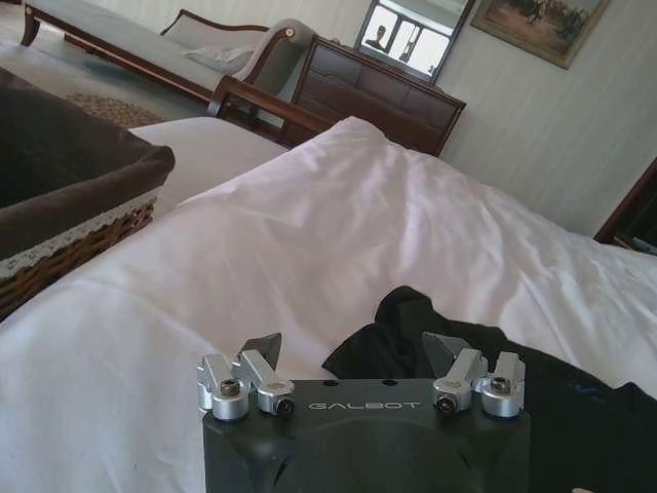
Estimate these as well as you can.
Tell me the distance from the viewpoint to the spot at (573, 225). Answer in m. Digits only.
3.30
Tell me the distance from the viewpoint to the spot at (254, 101). Answer in m. Digits only.
1.50
Tell me the distance from the viewpoint to the spot at (109, 101). Answer in m. Digits only.
2.44
Tell me the distance from the viewpoint to the spot at (616, 213). Answer in m. Digits only.
3.15
Tell me the distance from the viewpoint to the spot at (493, 93). Answer in m. Digits only.
3.03
